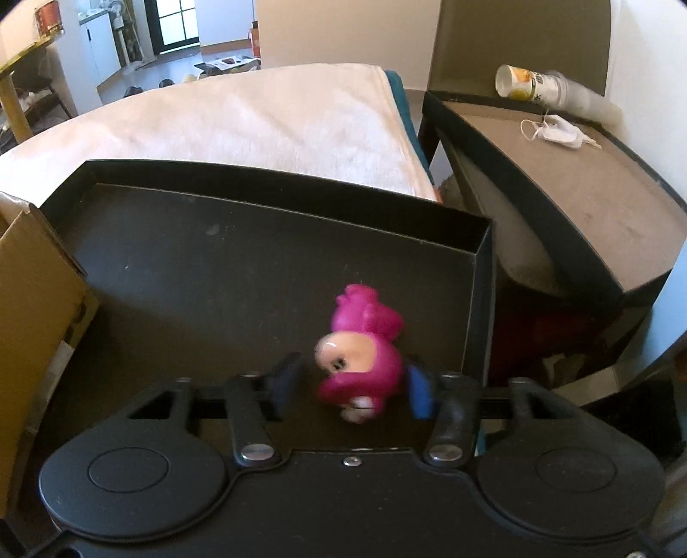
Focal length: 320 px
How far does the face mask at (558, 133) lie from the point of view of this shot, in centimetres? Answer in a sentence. The range from the camera to the face mask at (558, 133) is 37.6 centimetres.
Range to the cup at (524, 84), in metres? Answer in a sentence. Relative to the camera, the cup at (524, 84) sits at a depth of 0.402 metres.
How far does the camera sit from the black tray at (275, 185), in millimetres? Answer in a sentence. Along the camera's viewing axis, the black tray at (275, 185) is 213 millimetres out.
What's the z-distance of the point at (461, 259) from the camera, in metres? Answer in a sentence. From where the picture was taken, the point at (461, 259) is about 0.204 metres away.
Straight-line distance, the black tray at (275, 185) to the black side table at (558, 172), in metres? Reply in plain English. Straight-line distance, the black tray at (275, 185) to the black side table at (558, 172): 0.344 metres.
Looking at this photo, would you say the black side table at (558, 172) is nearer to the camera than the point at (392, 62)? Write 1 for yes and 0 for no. 1
